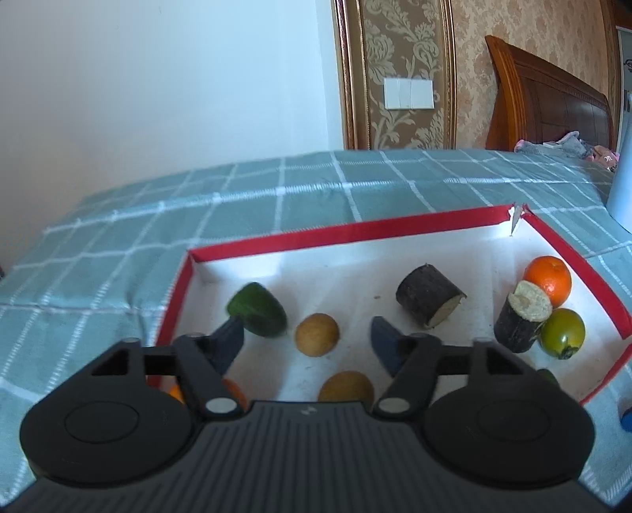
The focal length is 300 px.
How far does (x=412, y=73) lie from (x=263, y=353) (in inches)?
32.13

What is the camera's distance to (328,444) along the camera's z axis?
49 millimetres

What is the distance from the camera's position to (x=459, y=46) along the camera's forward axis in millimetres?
715

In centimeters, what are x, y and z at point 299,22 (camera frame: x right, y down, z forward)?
(-2.2, -59.6, 60.2)

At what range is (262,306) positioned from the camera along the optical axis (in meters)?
0.18

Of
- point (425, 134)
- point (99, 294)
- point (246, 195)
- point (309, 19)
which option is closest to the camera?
point (99, 294)

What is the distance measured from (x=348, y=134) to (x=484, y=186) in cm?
42.5

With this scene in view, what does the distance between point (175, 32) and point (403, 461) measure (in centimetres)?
82.4

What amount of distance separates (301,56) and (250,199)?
0.52 m

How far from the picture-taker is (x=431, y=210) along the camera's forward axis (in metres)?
0.32

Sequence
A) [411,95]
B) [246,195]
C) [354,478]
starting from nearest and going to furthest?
1. [354,478]
2. [246,195]
3. [411,95]

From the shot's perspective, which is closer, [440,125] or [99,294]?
[99,294]

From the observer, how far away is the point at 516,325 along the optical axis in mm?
143

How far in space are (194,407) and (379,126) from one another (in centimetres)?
79.9

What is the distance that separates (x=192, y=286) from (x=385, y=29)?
773 millimetres

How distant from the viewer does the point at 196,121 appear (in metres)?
0.66

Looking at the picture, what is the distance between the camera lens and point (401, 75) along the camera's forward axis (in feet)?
2.21

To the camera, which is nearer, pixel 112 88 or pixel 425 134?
pixel 112 88

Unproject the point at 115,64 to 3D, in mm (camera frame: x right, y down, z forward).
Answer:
(-482, -465, 508)

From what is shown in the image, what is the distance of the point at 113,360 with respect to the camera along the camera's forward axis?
0.07 metres

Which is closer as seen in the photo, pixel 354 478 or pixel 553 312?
pixel 354 478

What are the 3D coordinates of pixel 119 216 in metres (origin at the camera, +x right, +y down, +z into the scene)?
(-0.293, -0.051, 0.389)

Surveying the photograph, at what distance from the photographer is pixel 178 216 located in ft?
1.19
